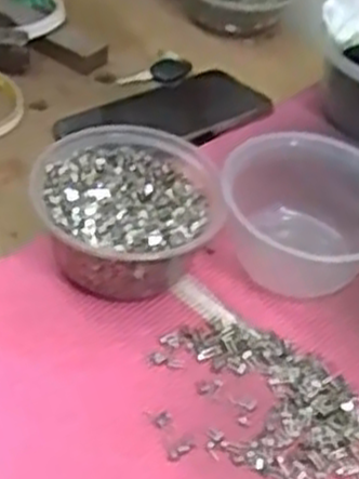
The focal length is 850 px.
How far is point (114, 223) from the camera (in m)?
0.499
